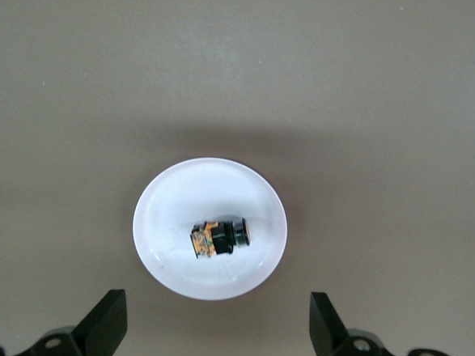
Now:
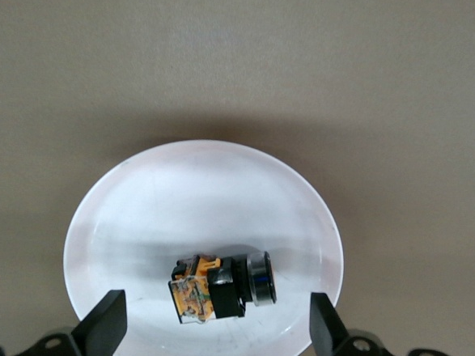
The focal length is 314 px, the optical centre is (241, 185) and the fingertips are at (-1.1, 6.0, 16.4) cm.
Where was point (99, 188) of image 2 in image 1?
[152, 185]
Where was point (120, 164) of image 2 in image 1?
[163, 172]
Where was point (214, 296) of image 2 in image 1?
[215, 243]
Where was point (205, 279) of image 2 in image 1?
[210, 232]
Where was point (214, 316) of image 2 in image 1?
[215, 254]
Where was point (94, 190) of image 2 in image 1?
[149, 186]
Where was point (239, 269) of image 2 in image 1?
[228, 227]
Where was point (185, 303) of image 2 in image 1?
[199, 246]
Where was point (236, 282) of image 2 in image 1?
[227, 235]
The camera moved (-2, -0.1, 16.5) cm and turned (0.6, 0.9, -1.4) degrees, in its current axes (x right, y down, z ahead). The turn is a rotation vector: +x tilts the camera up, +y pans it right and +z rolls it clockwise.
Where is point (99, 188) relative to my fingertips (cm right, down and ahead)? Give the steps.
In image 1: (152, 185)
Lens distortion: small
With the camera's turn undone = (152, 185) rotated by (-0.6, -0.9, 1.4) degrees = (147, 186)
Disparity in x = 147 - 99 = 48 px
Pixels from centre = 147 - 241 = -94 px
Depth = (focal length × move right - pixels from centre × move ahead) / disparity = (314 × (-2) - (-94) × 16.5) / 48 = (-628 - (-1551)) / 48 = 923 / 48 = 19.2 cm
Right of the camera = (x - centre x) × depth / focal length = (99 - 241) × 19.2 / 314 = -8.7 cm
Down from the camera = (y - centre y) × depth / focal length = (188 - 185) × 19.2 / 314 = 0.2 cm
From the fingertips = (right, down, depth) - fingertips = (-8.7, 0.2, 19.2) - (-1.1, 6.0, 16.4) = (-7.6, -5.8, 2.8) cm
Would the fingertips close on that exact spot? no
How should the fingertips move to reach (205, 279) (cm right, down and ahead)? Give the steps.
In image 1: (210, 232)
Lens distortion: small
With the camera's turn undone = (210, 232) rotated by (-0.6, -0.9, 1.4) degrees = (204, 235)
Disparity in y = 235 - 279 = -44 px
Pixels from centre = 235 - 185 = 50 px
Depth = (focal length × move down - pixels from centre × move ahead) / disparity = (314 × (-0.1) - 50 × 16.5) / (-44) = (-31.4 - 825) / (-44) = -856.4 / (-44) = 19.5 cm
Right of the camera = (x - centre x) × depth / focal length = (205 - 241) × 19.5 / 314 = -2.2 cm
Down from the camera = (y - centre y) × depth / focal length = (279 - 185) × 19.5 / 314 = 5.8 cm
From the fingertips = (right, down, depth) - fingertips = (-2.2, 5.8, 19.5) - (-1.1, 6.0, 16.4) = (-1.1, -0.2, 3.1) cm
Would the fingertips close on that exact spot? no
